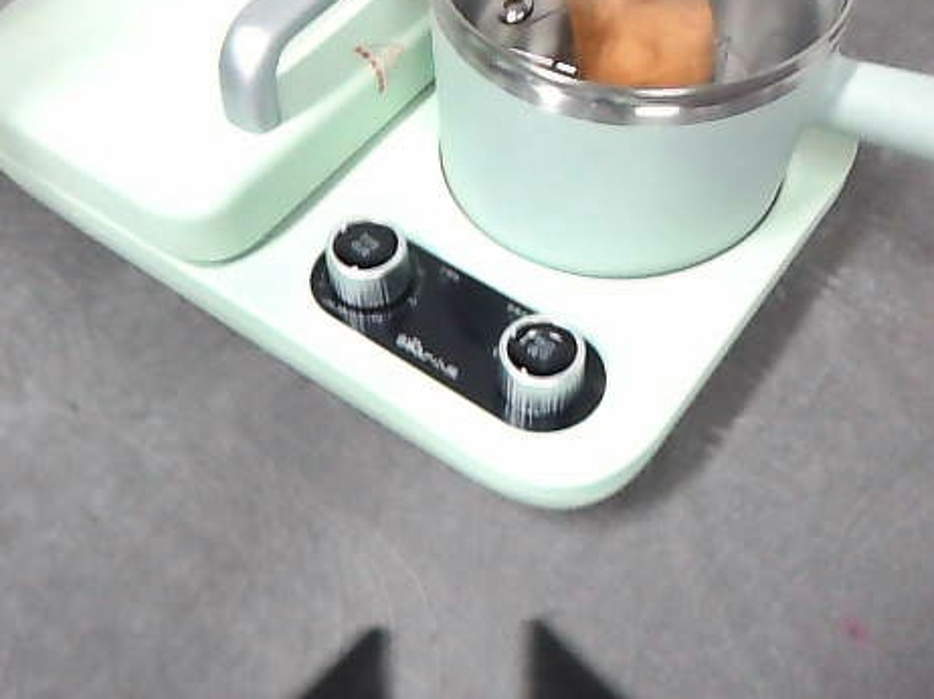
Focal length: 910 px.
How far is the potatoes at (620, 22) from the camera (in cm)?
34.9
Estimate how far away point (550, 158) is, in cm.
33.0
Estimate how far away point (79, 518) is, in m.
0.39
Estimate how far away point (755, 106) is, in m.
0.31
